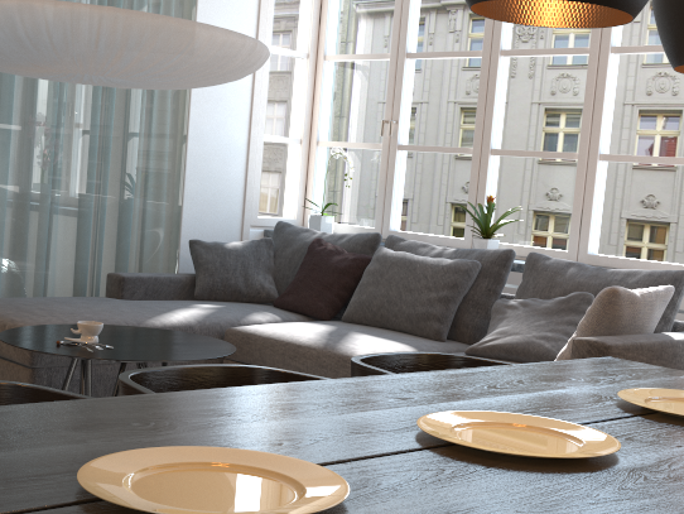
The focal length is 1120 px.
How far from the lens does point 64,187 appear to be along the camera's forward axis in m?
5.92

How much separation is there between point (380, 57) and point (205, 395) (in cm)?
483

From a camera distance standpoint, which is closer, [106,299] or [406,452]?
[406,452]

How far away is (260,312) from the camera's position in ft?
18.6

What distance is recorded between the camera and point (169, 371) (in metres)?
2.44

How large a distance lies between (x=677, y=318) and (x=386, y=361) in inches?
94.6

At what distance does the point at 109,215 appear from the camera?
241 inches

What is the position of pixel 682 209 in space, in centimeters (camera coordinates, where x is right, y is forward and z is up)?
(1863, 6085, 262)

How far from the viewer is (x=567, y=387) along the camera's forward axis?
2587 mm

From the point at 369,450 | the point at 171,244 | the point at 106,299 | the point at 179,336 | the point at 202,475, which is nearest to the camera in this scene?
the point at 202,475

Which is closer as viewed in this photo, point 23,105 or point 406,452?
point 406,452

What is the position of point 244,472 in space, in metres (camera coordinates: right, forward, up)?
(-0.14, 1.57, -0.30)

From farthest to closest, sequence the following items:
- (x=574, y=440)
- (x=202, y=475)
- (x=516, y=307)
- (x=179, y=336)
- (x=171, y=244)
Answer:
1. (x=171, y=244)
2. (x=516, y=307)
3. (x=179, y=336)
4. (x=574, y=440)
5. (x=202, y=475)

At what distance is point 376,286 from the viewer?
550 centimetres

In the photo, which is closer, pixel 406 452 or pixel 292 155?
pixel 406 452

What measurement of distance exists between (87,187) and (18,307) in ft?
3.67

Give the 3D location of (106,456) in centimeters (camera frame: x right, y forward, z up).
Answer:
(-32, 154, -28)

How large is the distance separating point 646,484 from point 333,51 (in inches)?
1696

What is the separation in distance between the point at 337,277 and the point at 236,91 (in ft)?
5.06

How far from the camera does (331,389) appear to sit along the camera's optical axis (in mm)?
2295

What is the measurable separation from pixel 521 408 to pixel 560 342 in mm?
2398

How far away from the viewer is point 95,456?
1.60 metres

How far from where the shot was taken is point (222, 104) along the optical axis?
6.59m
